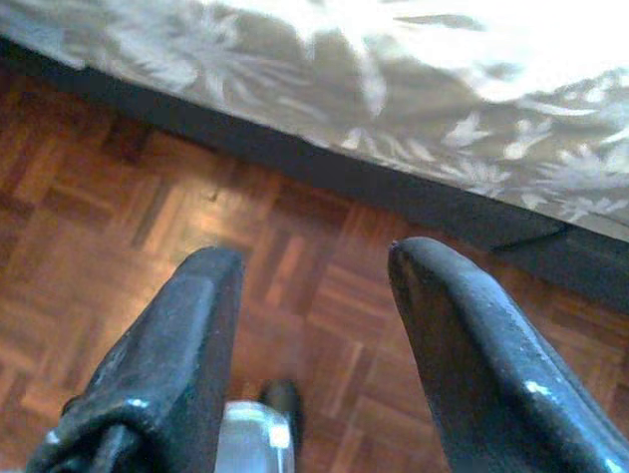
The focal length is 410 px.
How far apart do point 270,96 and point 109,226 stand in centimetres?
45.4

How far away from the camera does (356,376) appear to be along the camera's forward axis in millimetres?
703

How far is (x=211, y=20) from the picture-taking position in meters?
0.35

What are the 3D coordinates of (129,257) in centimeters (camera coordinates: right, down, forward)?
(-33.4, 3.9, 71.5)

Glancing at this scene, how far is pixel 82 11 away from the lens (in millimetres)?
409

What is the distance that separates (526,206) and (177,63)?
426mm

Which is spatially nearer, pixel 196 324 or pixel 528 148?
pixel 196 324

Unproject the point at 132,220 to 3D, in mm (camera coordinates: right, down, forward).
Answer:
(-334, -30, 726)

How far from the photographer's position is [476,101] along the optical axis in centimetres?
34.0

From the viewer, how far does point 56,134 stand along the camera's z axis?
0.77 meters

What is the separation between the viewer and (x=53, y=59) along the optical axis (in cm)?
55.0

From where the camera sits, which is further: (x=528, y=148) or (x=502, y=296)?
(x=528, y=148)

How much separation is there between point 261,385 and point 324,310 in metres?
0.17

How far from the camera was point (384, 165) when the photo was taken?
49.2 cm

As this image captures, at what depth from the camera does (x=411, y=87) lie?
34.8 centimetres

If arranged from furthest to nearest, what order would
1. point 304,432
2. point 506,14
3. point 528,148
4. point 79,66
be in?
point 304,432, point 79,66, point 528,148, point 506,14

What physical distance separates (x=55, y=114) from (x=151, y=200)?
276 mm

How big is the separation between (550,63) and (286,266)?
1.664 ft

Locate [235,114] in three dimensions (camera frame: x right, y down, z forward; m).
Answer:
(-0.102, -0.157, 0.511)

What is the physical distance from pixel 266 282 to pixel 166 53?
0.41 metres

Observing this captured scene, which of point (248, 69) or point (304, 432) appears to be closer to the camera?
point (248, 69)

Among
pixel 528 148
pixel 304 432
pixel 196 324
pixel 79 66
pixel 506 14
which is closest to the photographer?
pixel 196 324

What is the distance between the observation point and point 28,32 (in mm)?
498
